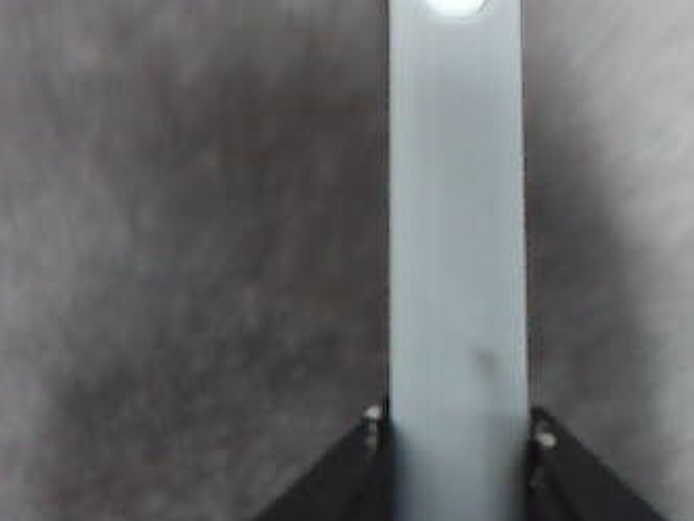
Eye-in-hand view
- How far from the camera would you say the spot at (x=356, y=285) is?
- I'd estimate 0.149 meters.
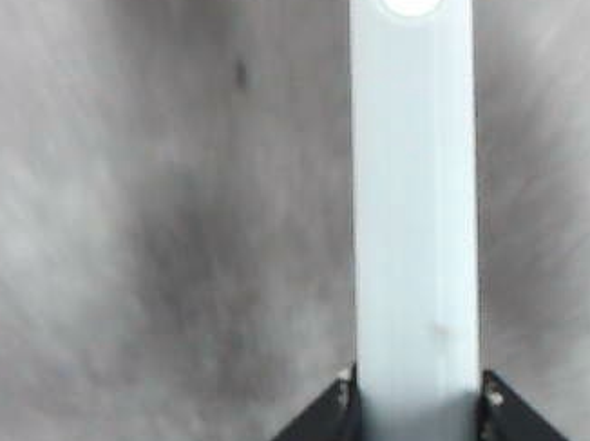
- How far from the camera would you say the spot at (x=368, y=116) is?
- I'd estimate 0.116 meters.
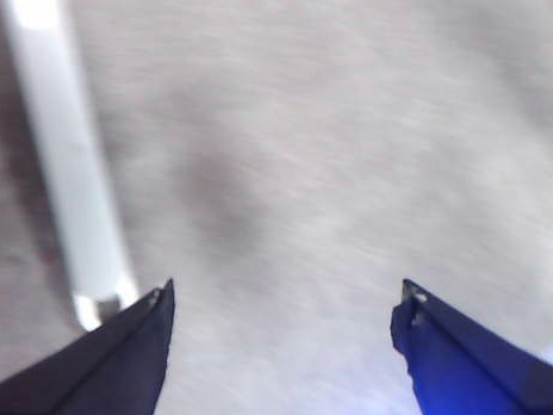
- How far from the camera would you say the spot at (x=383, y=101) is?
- I'd estimate 0.273 meters.
